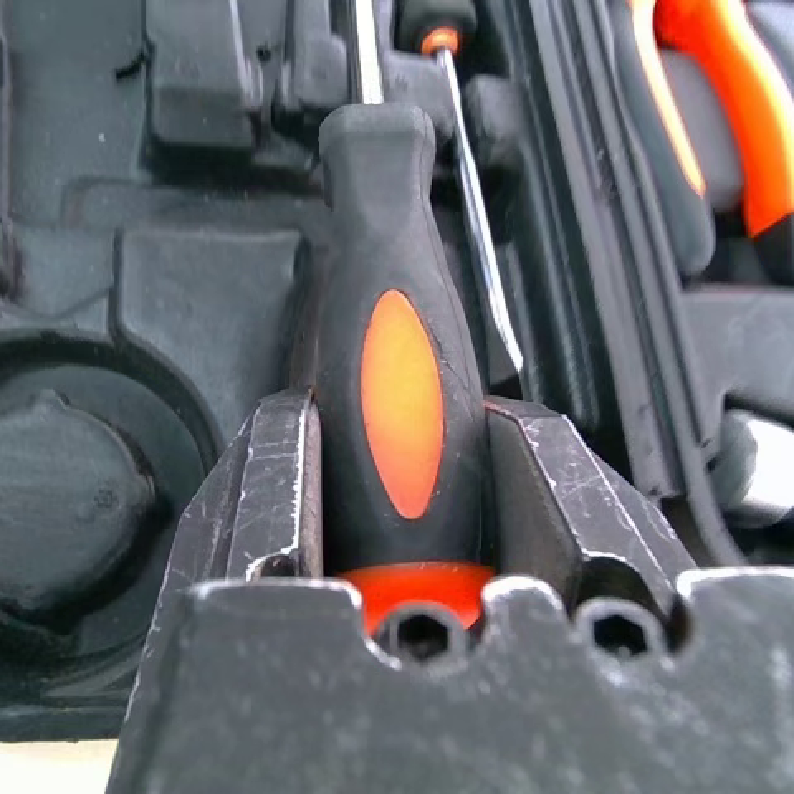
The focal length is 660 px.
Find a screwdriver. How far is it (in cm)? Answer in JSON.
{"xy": [399, 387], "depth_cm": 8.5}
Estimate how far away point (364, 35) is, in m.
0.15
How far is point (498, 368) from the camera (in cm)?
13.3
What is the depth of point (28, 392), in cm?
11.1
